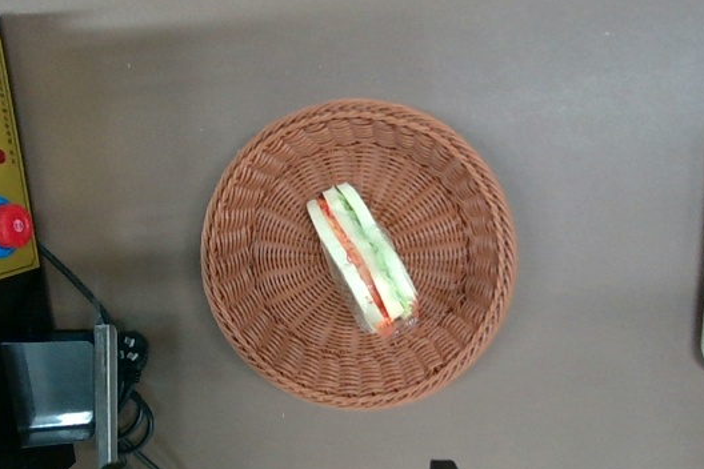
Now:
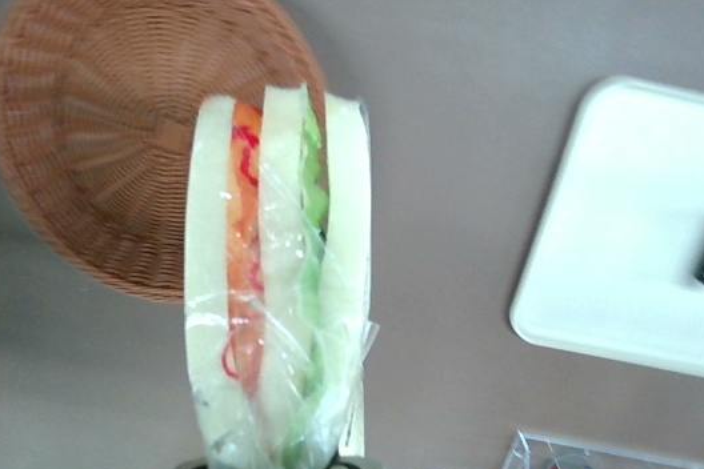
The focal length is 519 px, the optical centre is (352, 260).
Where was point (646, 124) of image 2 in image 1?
out of view
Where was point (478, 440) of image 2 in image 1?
out of view
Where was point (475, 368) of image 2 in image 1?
[678, 415]
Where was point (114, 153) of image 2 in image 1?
[303, 282]
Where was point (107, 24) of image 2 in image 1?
[288, 174]
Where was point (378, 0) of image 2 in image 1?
[513, 100]
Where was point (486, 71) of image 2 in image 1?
[622, 134]
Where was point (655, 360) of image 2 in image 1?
out of view
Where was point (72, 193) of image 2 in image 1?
[271, 326]
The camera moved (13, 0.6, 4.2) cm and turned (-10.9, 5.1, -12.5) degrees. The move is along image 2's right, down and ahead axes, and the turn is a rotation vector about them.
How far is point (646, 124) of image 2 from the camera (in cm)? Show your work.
Match in image 1: out of view, so can't triangulate
Estimated depth ≈ 45.6 cm
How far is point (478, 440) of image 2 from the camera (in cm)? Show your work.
Match in image 1: out of view, so can't triangulate
Estimated depth ≈ 59.3 cm
